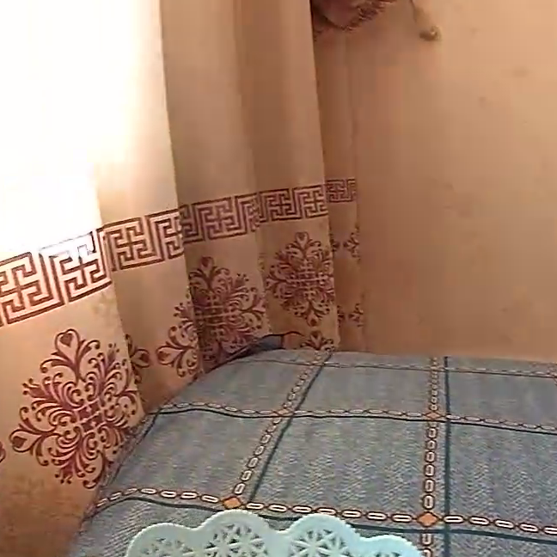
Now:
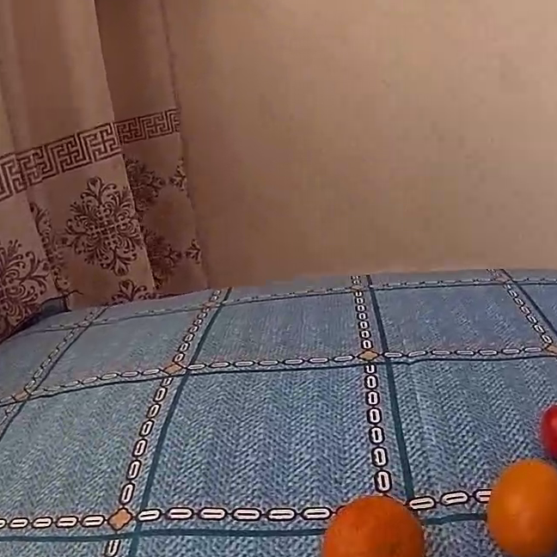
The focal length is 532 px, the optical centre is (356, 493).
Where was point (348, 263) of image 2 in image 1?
[493, 346]
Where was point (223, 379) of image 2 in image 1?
[480, 430]
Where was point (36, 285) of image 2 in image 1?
[254, 319]
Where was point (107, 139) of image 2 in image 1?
[318, 200]
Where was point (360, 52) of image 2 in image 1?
[523, 151]
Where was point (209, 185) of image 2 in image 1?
[376, 254]
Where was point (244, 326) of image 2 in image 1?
[477, 391]
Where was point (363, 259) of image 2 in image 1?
[507, 343]
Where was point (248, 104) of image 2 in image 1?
[421, 185]
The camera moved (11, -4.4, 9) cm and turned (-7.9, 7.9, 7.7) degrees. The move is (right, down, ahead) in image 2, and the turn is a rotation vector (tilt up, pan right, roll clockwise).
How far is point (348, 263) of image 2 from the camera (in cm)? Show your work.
Match in image 1: (493, 346)
Lens distortion: too large to triangulate
Depth by eye ≈ 99.7 cm
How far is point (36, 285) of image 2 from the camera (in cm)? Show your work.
Match in image 1: (254, 319)
Lens distortion: too large to triangulate
Depth by eye ≈ 47.1 cm
